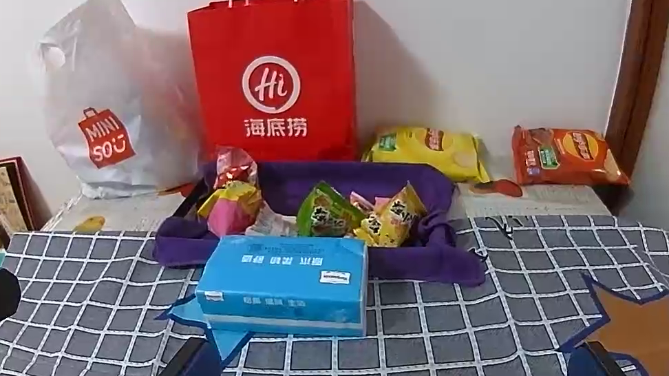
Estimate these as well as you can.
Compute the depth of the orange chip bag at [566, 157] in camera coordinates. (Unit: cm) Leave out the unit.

63.9

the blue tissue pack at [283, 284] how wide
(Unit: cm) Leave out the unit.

9.2

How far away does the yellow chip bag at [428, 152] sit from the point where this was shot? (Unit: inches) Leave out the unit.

24.7

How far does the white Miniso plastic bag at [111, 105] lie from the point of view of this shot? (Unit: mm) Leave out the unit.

488

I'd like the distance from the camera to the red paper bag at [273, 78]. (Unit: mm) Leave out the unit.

537

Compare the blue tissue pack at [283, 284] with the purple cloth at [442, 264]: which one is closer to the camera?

blue tissue pack

